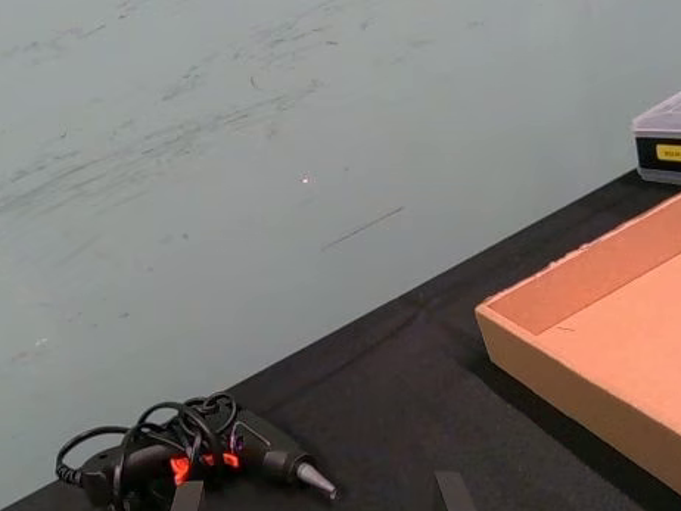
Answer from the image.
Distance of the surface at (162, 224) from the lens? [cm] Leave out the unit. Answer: 65.1
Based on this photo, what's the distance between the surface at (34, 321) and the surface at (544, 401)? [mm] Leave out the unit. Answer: 549
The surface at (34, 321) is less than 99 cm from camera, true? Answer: Yes
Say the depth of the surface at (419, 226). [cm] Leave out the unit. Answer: 77.4
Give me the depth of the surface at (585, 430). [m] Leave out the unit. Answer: 0.294
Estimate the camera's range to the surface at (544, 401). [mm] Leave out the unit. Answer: 321
